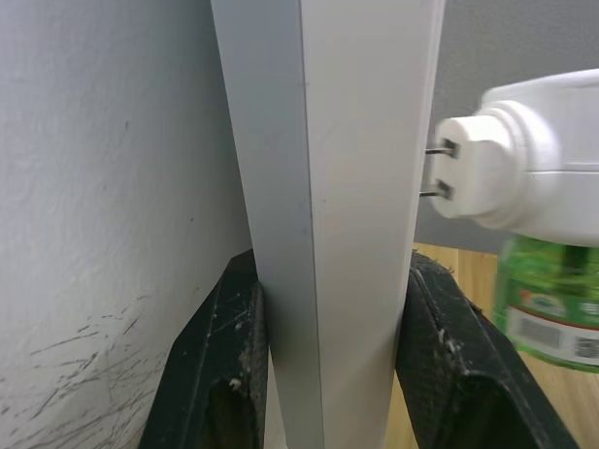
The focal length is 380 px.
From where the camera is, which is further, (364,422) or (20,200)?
(364,422)

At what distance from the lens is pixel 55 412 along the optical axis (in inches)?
3.02

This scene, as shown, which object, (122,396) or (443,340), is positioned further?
(122,396)

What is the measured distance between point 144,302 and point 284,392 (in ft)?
0.132

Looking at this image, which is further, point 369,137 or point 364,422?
point 364,422

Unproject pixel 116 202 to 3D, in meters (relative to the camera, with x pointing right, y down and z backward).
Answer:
(-0.039, -0.005, -0.080)

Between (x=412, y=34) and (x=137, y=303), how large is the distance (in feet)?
0.261

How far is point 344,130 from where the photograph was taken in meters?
0.056

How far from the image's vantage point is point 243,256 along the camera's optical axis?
85 mm

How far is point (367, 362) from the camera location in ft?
0.259

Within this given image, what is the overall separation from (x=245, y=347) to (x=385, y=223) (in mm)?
31

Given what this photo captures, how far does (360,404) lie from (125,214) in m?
0.068

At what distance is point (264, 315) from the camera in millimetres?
77

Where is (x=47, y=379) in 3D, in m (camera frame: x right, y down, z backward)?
(-0.050, 0.031, -0.074)

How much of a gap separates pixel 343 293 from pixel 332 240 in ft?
0.037

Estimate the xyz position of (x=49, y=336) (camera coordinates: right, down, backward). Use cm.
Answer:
(-4.9, 2.2, -7.4)

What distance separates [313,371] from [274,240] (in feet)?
0.103

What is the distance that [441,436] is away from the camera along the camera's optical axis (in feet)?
0.208

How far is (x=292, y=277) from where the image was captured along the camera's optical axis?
0.223 ft

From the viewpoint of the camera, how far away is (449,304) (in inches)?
2.66

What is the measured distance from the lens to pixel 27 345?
0.070 m
